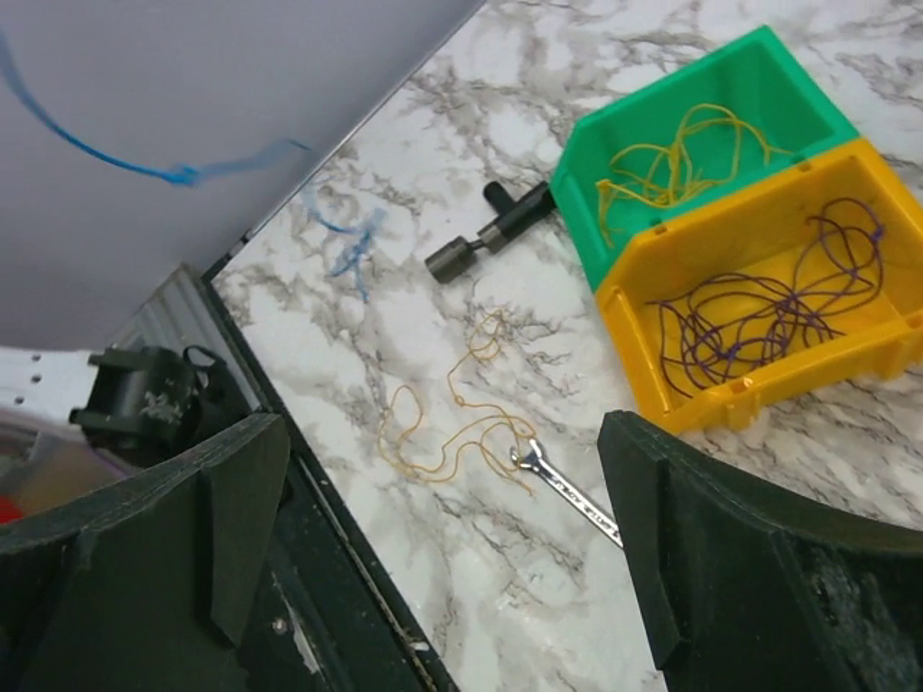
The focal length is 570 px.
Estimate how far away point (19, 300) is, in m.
0.64
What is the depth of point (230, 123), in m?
0.65
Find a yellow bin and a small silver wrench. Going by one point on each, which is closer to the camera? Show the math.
Yellow bin: pixel (752, 231), depth ≈ 36.6 cm
Small silver wrench: pixel (534, 462), depth ≈ 41.2 cm
Comparison: 36.6 < 41.2
Answer: yellow bin
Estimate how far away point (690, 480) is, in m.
0.09
